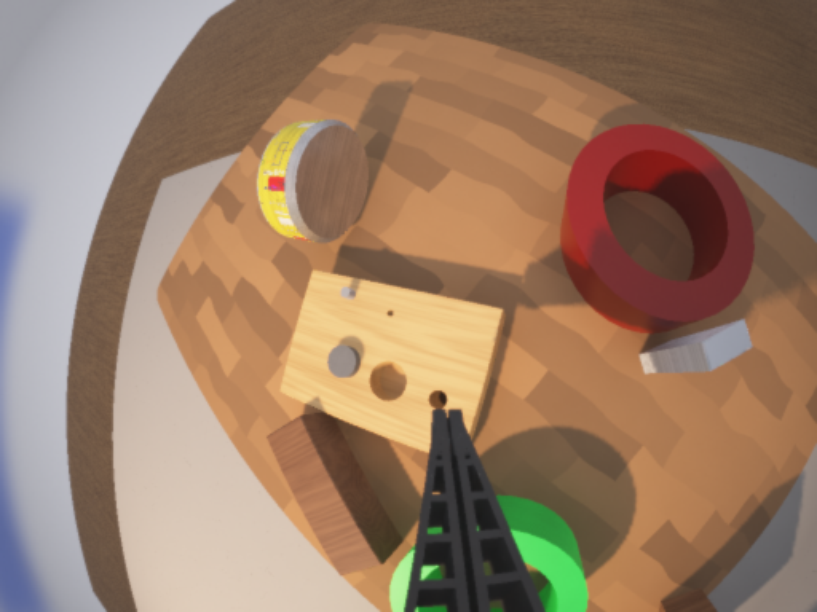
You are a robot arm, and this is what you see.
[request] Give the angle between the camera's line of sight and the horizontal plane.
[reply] 67 degrees
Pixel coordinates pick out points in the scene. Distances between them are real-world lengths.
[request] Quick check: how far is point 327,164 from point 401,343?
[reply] 12 cm
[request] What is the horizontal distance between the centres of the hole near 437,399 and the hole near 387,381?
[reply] 3 cm
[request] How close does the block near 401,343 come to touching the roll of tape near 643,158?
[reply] 5 cm
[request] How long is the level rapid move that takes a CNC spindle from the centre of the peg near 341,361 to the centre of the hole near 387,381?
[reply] 3 cm
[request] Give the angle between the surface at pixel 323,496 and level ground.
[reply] 0 degrees
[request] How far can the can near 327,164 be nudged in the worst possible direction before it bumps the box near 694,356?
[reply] 21 cm
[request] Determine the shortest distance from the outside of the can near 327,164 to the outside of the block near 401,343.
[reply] 2 cm
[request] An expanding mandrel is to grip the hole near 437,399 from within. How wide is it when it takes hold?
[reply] 1 cm
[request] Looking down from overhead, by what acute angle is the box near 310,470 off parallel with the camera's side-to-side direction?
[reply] 59 degrees
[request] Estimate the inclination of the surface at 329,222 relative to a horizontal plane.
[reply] 90 degrees
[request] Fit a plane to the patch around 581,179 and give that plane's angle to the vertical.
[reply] 90 degrees
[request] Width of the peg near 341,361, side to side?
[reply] 2 cm
